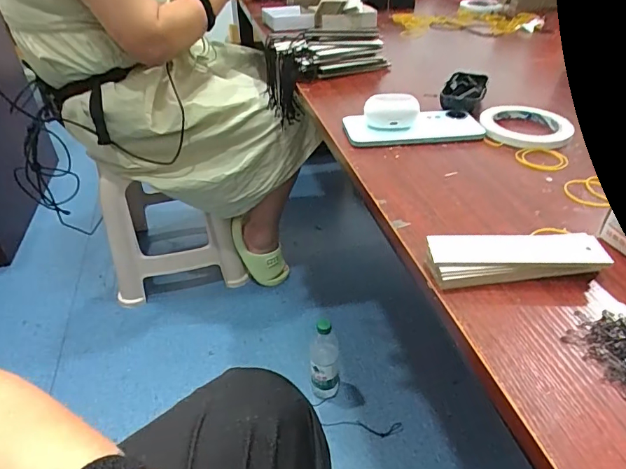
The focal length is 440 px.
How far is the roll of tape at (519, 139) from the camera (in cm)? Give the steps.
Opposite edges: (479, 121), (573, 134)
Physical size ≈ 11.6 cm
Size in pixels = √((573 - 479)² + (134 - 121)²) = 95 px
Depth = focal length × physical size / size in pixels = 440 × 11.6 / 95 = 53.7 cm
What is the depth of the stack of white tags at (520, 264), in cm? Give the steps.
Opposite edges: (427, 263), (614, 261)
Physical size ≈ 14.1 cm
Size in pixels = √((614 - 427)² + (263 - 261)²) = 187 px
Depth = focal length × physical size / size in pixels = 440 × 14.1 / 187 = 33.2 cm
